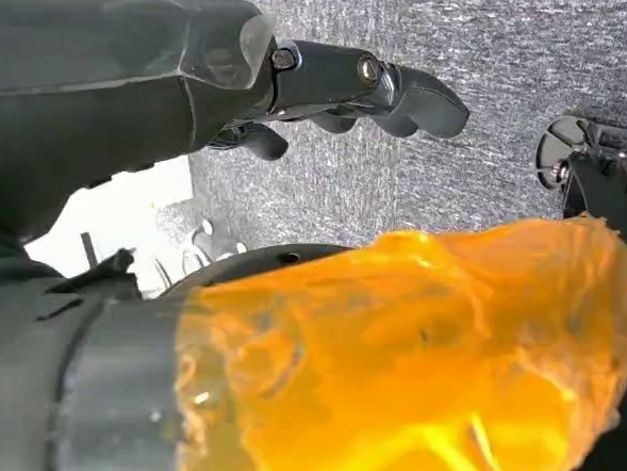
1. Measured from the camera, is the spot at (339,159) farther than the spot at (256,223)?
no
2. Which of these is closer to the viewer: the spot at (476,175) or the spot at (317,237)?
the spot at (476,175)
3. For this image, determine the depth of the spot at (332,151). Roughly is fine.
approx. 0.98 m
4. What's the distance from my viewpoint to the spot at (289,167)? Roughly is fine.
approx. 1.12 m
